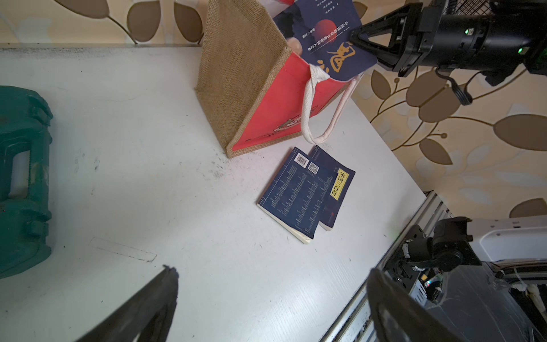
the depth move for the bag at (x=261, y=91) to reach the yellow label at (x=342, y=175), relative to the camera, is farther
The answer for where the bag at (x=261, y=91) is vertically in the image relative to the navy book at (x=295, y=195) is up.
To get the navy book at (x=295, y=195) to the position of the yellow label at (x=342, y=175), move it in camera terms 137 mm to the right, 40 mm up and 87 mm forward.
